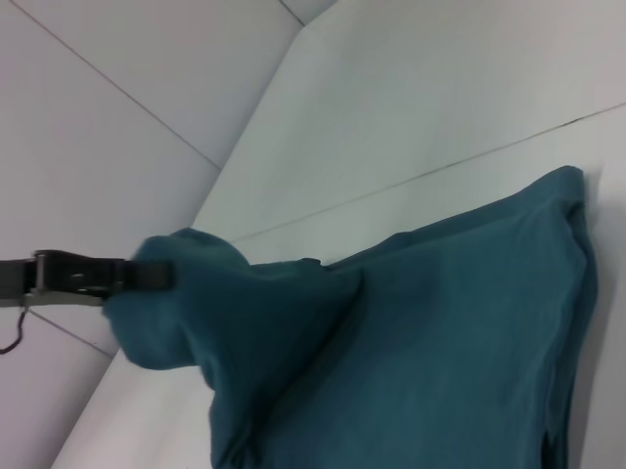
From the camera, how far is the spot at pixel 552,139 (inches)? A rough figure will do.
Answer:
Its depth is about 18 inches.
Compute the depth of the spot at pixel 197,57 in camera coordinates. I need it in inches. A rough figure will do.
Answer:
The depth is 42 inches.
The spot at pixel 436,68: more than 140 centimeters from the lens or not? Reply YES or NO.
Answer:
NO.
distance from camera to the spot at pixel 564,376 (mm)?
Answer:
About 321 millimeters.
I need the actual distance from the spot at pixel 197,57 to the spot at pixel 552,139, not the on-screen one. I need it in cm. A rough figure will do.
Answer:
Best guess: 79 centimeters.
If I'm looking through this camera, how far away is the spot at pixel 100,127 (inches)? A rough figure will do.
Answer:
About 38 inches.
